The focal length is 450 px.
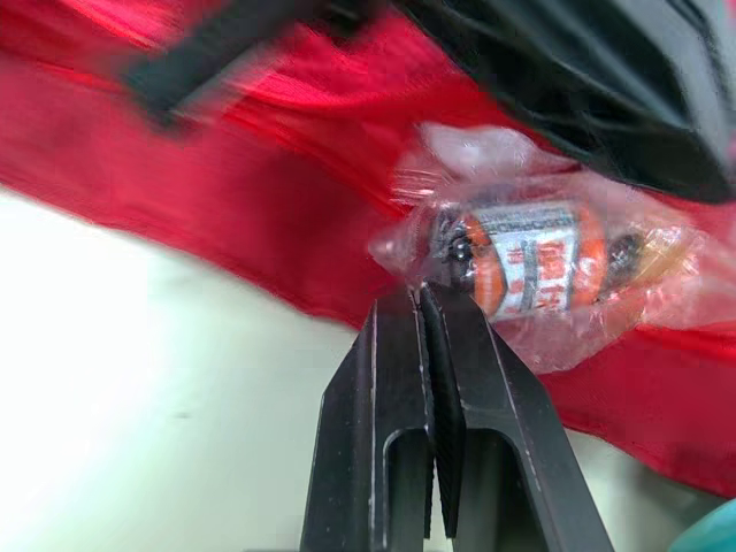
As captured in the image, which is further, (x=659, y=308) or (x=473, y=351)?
(x=659, y=308)

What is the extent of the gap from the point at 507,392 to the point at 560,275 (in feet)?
0.15

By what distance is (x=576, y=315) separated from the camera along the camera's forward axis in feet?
0.34

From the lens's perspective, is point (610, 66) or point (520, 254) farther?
point (520, 254)

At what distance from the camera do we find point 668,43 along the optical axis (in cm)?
6.2

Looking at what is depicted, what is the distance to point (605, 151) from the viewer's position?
7.6 cm

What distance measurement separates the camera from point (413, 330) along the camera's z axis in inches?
2.83

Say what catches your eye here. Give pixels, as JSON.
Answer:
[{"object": "clear wrapper", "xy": [542, 271]}]

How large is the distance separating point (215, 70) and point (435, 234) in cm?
5.6

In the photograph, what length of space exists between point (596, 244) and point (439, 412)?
59mm

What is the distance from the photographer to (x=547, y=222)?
0.10 meters

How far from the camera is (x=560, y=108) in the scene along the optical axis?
2.93 inches

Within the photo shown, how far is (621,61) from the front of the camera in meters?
0.06

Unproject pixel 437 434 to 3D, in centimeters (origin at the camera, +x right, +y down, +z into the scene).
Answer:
(1.0, 2.3, 6.6)

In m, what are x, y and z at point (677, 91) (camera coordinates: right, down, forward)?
(0.044, -0.027, 0.064)

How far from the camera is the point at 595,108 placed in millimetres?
70

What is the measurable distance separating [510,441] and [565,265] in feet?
0.18

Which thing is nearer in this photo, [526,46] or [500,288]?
[526,46]
